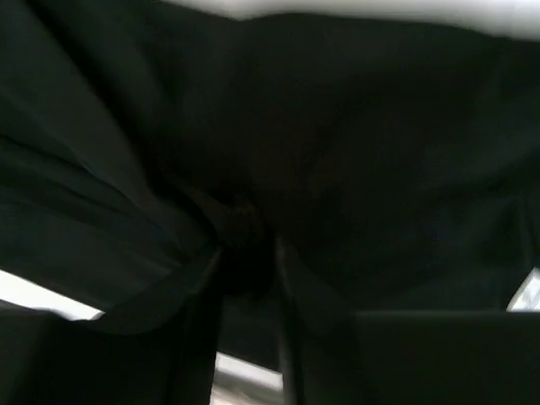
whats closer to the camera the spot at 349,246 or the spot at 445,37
The spot at 445,37

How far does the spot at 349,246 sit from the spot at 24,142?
18.9 centimeters

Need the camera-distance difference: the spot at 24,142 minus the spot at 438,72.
4.8 centimeters

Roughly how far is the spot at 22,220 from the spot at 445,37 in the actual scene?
25.5 centimeters

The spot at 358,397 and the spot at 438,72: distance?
17.4 centimeters

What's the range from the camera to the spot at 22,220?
24.8 centimeters

